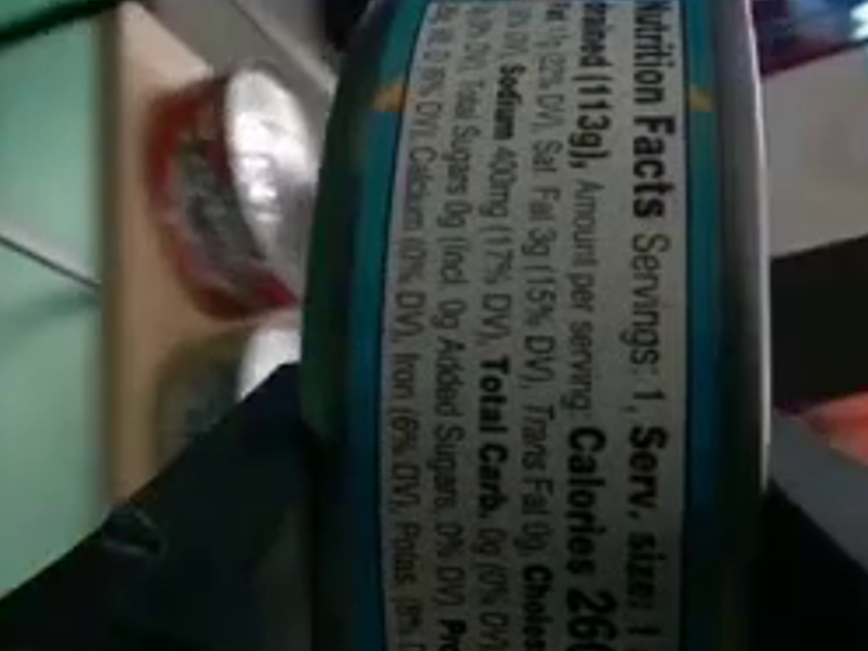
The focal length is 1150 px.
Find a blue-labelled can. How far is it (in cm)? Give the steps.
Location: (523, 358)
Endpoints: (306, 390), (757, 390)
Size in the image = 757 - 306 = 451 px
Real size ≈ 3.3 cm
Distance from the camera = focal length · real size / size in the image = 1150 · 3.3 / 451 = 8.4 cm
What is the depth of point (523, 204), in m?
0.085
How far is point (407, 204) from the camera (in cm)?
8.7
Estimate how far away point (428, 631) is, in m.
0.085
